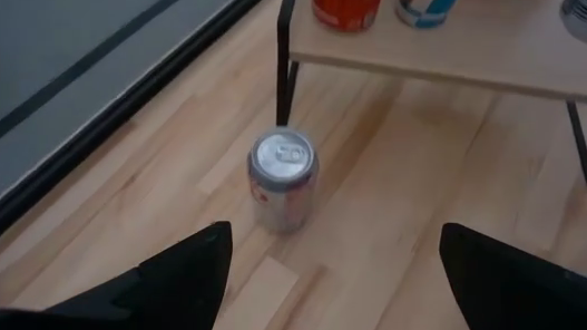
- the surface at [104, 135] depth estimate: 45.7 centimeters
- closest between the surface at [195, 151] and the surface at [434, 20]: the surface at [434, 20]
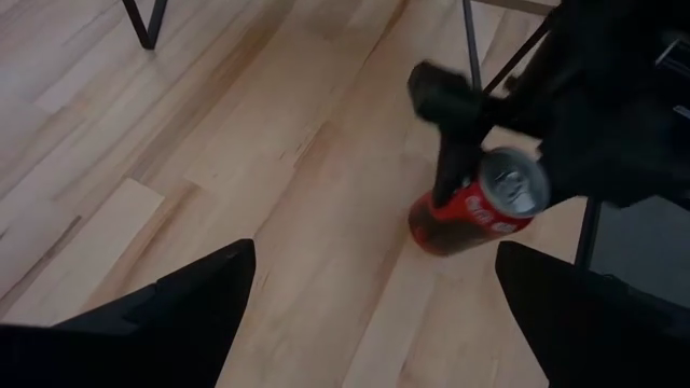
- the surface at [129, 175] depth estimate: 33.6 centimeters
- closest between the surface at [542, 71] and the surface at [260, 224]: the surface at [542, 71]
